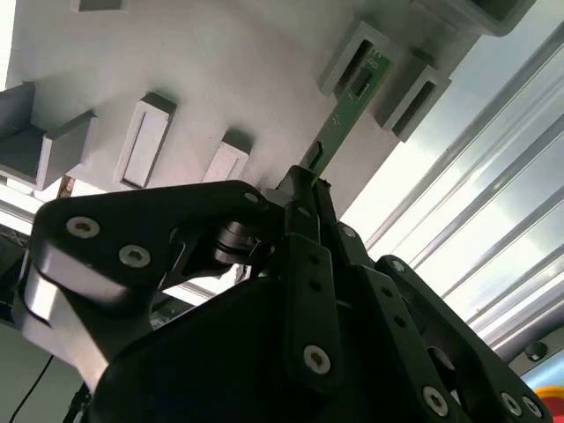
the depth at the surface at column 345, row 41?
approximately 0.164 meters
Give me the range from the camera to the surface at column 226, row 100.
approximately 0.190 meters
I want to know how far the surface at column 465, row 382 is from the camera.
approximately 0.088 meters
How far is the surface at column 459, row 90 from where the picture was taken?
approximately 0.191 meters
